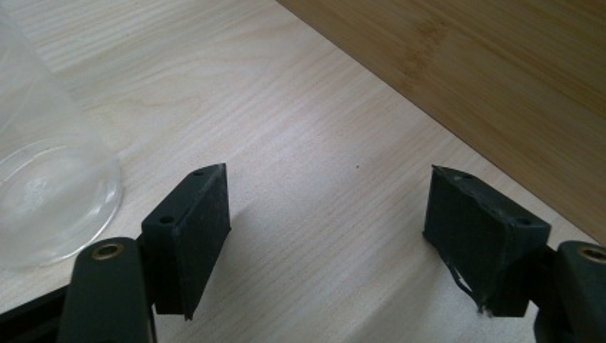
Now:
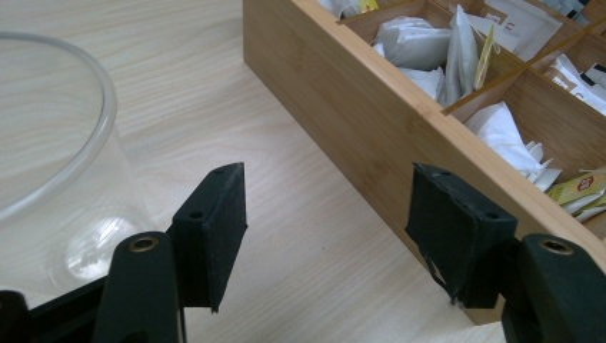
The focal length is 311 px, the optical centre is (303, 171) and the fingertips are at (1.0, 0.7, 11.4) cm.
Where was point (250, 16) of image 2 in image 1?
out of view
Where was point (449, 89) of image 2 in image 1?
out of view
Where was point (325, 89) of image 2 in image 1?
out of view
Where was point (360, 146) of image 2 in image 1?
[395, 9]
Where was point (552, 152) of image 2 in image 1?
out of view
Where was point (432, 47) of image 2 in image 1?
out of view
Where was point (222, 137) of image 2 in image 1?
[205, 49]
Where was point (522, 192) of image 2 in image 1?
out of view
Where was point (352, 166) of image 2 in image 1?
[384, 51]
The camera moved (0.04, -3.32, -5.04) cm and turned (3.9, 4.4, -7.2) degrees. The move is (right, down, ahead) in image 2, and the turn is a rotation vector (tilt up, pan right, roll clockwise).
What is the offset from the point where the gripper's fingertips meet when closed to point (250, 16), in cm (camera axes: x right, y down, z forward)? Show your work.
In image 1: out of view, so can't triangulate
Depth by eye: about 20.6 cm
Right of the camera = (x - centre x) * depth / focal length = (250 - 303) * 20.6 / 311 = -3.5 cm
Down from the camera = (y - centre y) * depth / focal length = (16 - 171) * 20.6 / 311 = -10.3 cm
Offset = (right, down, depth) - fingertips = (-3.5, -10.3, 20.6) - (1.0, 0.7, 11.4) = (-4.5, -11.0, 9.2) cm
Is that point where the fingertips would close? no
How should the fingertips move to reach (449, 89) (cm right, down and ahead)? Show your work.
In image 1: out of view, so can't triangulate
Depth by eye: about 15.3 cm
Right of the camera = (x - centre x) * depth / focal length = (449 - 303) * 15.3 / 311 = 7.2 cm
Down from the camera = (y - centre y) * depth / focal length = (89 - 171) * 15.3 / 311 = -4.0 cm
Offset = (right, down, depth) - fingertips = (7.2, -4.0, 15.3) - (1.0, 0.7, 11.4) = (6.2, -4.7, 3.9) cm
Is that point where the fingertips would close? no
